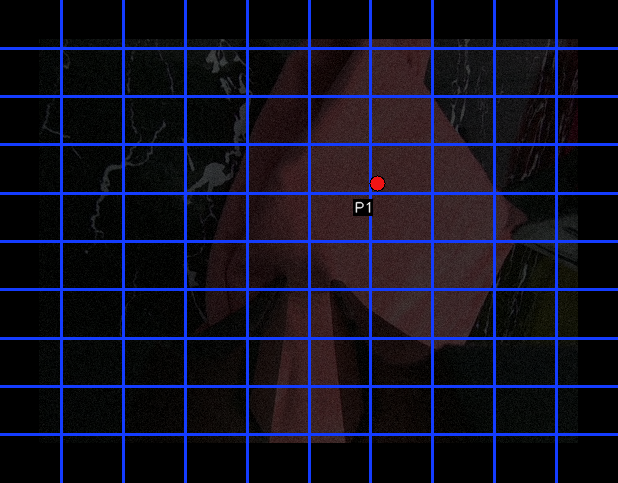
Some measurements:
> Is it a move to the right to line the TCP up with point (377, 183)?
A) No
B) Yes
B
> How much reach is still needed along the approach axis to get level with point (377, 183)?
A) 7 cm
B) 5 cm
B
